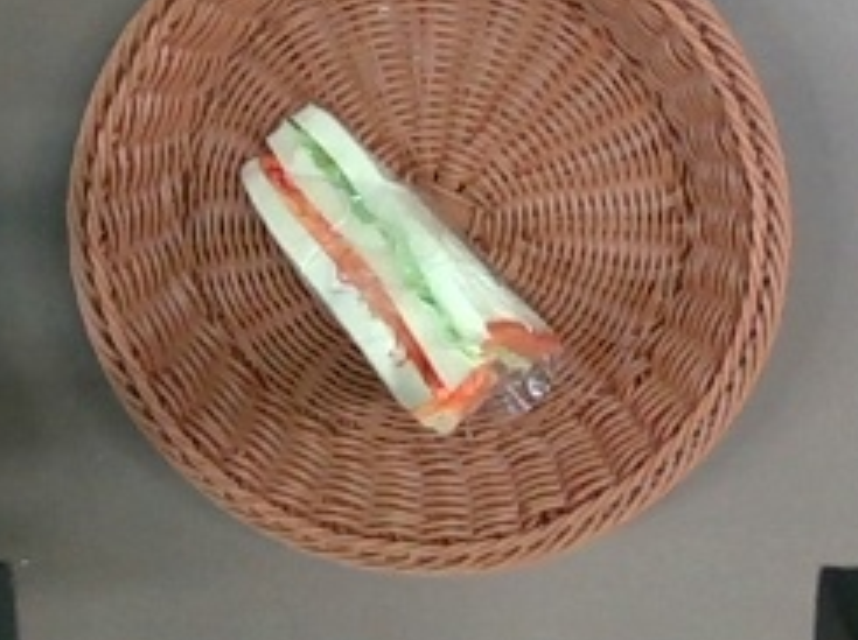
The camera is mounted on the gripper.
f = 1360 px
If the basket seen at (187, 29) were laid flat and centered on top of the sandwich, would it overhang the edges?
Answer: yes
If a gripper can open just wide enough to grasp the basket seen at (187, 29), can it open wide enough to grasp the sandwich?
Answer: yes
